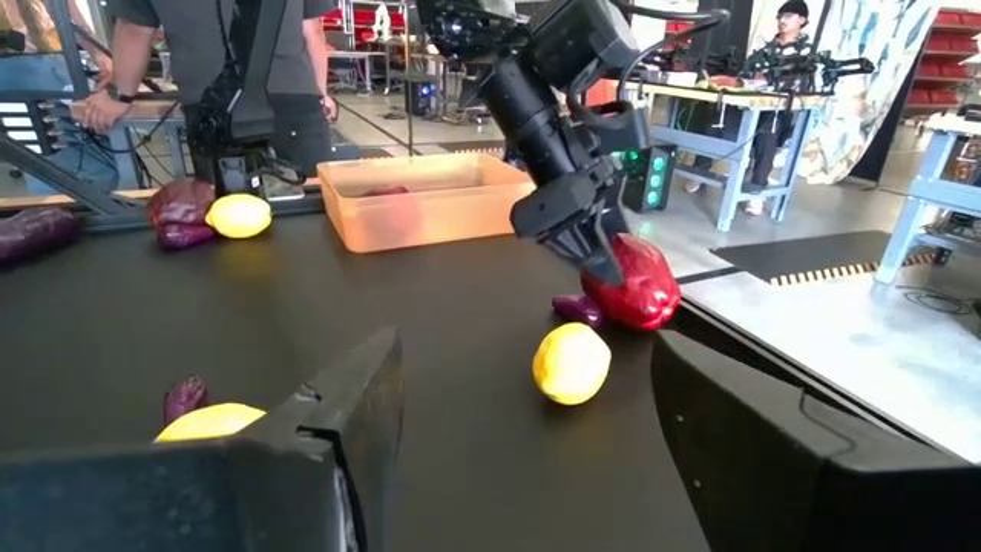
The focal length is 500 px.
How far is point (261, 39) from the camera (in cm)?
57.4
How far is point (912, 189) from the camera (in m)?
2.530
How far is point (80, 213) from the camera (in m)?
0.611
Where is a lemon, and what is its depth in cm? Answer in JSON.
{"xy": [570, 365], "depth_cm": 33.7}
